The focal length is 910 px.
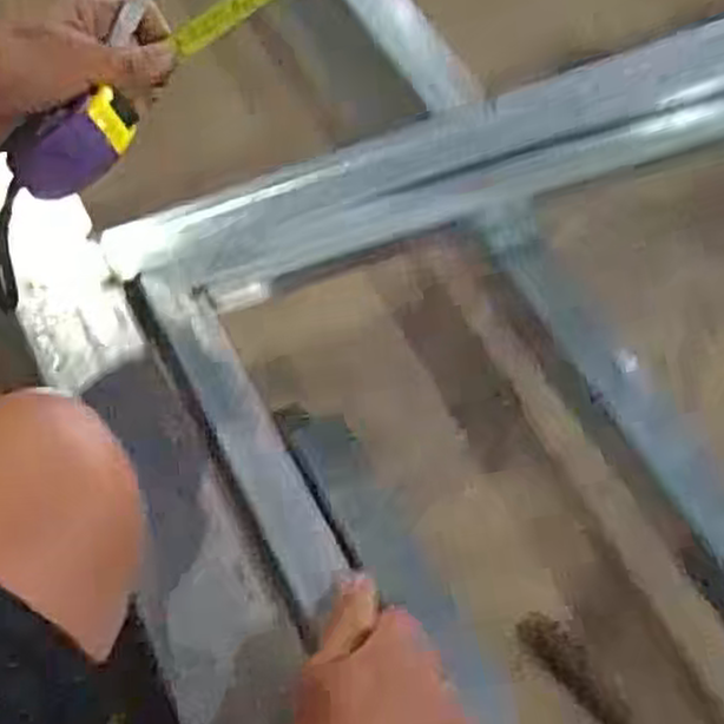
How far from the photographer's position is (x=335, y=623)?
0.51 meters

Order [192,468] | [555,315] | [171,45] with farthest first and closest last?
[555,315] > [192,468] > [171,45]

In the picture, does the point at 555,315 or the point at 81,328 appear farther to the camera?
the point at 555,315

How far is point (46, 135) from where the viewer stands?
0.44 meters

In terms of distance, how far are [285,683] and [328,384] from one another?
327 millimetres

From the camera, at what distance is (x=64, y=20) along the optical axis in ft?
1.46

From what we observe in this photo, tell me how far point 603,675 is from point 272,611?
0.32m

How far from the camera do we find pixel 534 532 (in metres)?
0.77

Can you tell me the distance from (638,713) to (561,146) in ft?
1.46

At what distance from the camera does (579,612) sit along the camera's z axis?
2.444 feet

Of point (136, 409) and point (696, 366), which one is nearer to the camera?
point (136, 409)

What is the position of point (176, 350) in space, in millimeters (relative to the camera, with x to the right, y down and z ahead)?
(-127, -8, 607)

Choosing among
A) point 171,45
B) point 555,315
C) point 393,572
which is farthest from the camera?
point 555,315

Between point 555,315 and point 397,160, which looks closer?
point 397,160

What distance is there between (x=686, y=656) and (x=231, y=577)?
14.91 inches

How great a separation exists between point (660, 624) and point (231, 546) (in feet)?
1.20

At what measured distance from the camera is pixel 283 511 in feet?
1.82

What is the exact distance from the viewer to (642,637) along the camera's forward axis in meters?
0.73

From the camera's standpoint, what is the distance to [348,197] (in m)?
0.68

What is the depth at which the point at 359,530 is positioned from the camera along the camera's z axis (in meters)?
0.72

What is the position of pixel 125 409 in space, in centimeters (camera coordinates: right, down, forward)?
(-15.6, 3.1, 58.4)

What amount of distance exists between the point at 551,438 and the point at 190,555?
35.5 cm

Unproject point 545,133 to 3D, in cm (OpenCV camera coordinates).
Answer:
(14.8, -18.8, 75.9)
